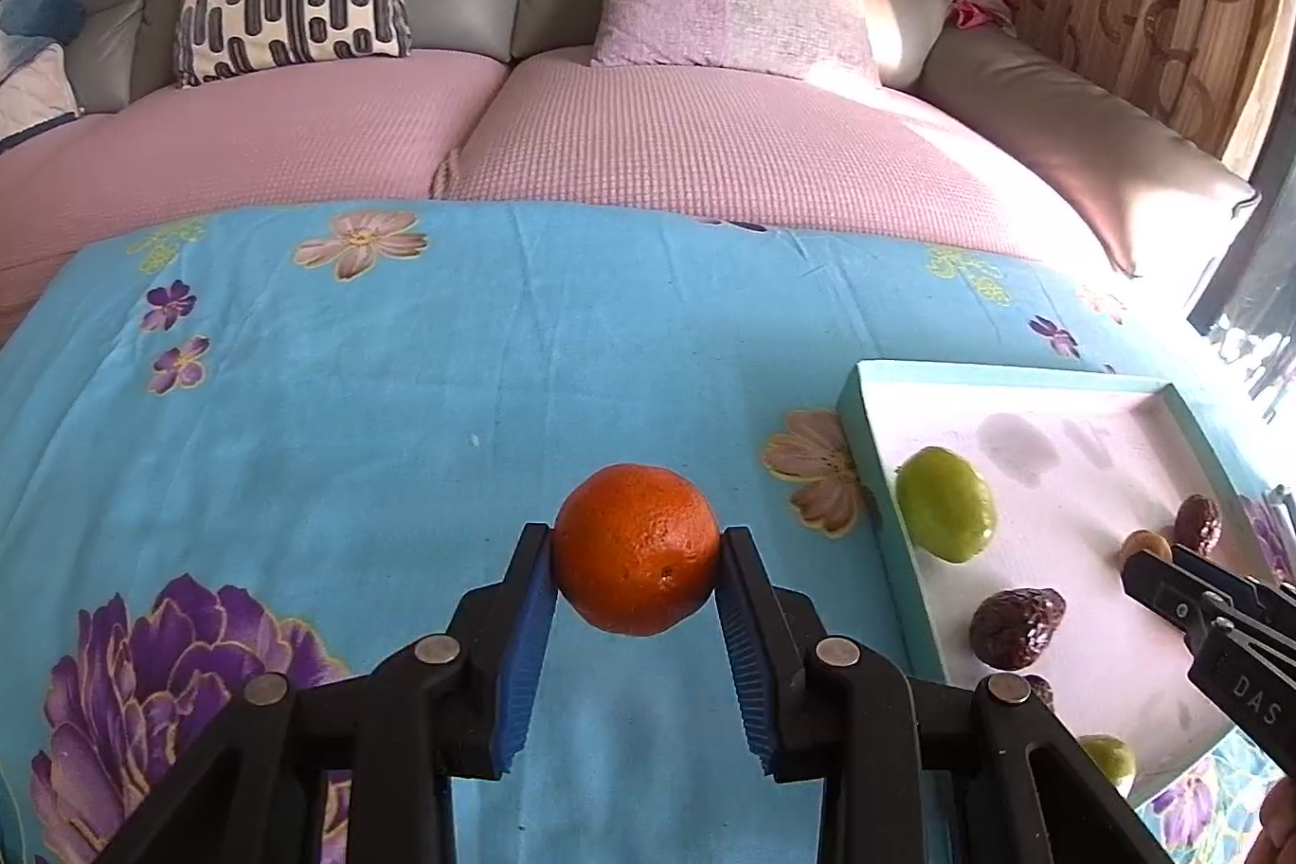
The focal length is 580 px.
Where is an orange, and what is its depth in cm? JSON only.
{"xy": [632, 538], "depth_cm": 10.3}
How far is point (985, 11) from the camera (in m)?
0.834
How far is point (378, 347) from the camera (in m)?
0.277
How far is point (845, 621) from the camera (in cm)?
20.2
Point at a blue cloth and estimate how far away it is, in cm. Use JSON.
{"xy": [316, 409], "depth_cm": 24.5}
